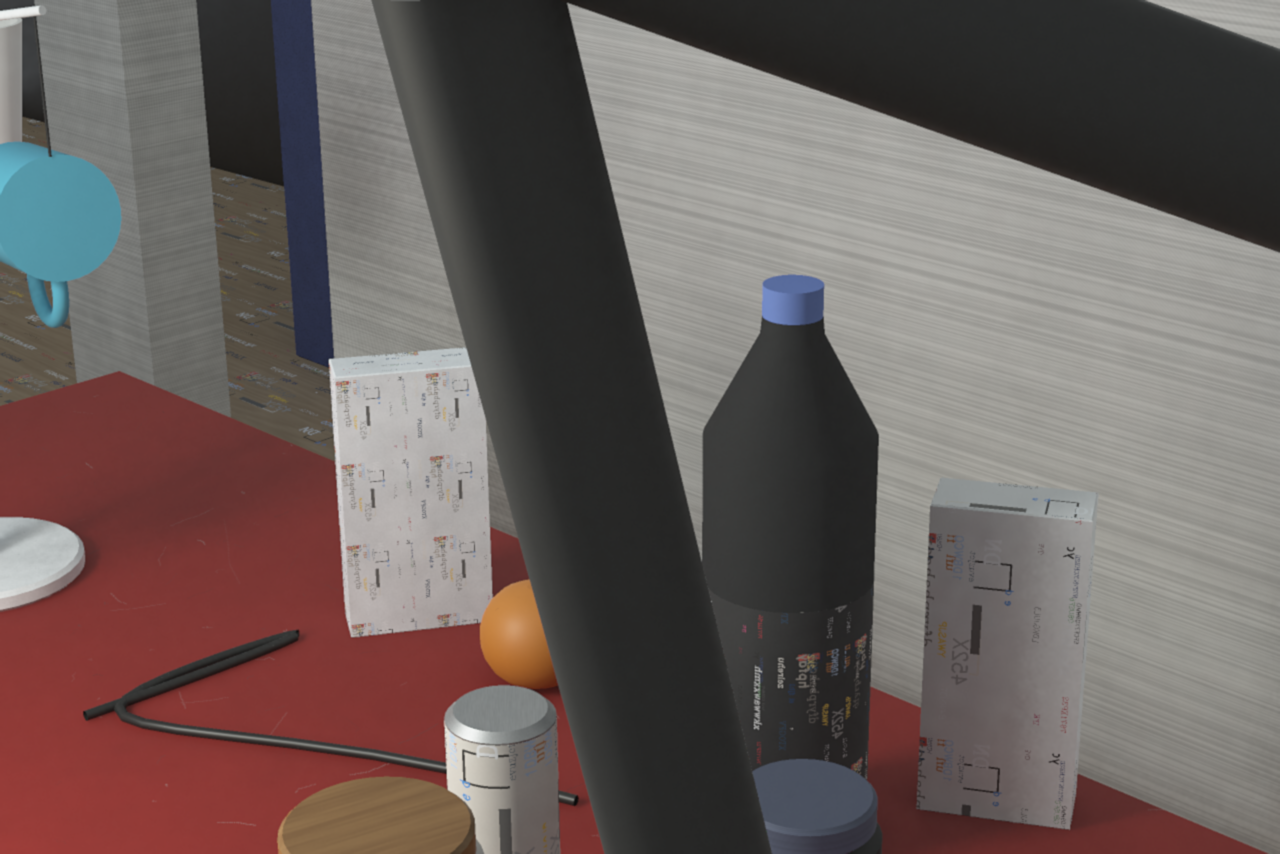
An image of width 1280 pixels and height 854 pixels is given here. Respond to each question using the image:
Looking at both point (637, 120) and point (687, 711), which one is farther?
point (637, 120)

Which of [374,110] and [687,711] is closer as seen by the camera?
[687,711]

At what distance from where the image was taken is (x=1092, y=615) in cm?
148.6

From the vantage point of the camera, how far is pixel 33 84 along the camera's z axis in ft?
18.204

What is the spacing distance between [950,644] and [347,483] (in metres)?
0.408

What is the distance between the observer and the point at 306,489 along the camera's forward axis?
1609mm

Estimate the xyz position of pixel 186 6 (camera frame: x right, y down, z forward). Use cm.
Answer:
(-60.1, -55.7, 286.4)

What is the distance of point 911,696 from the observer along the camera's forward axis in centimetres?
162.8

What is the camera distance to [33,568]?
1452 mm

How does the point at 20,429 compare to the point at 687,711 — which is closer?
the point at 687,711

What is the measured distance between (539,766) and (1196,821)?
2.084 ft

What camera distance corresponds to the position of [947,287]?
4.912ft

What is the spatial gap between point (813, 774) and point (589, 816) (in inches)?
10.60

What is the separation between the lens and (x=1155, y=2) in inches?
52.08

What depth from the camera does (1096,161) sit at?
56.8 centimetres

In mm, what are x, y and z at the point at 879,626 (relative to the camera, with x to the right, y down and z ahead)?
(181, 151, 1631)

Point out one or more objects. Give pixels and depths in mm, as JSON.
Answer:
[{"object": "mug", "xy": [54, 221], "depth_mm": 1299}]

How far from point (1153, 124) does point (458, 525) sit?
0.863 meters
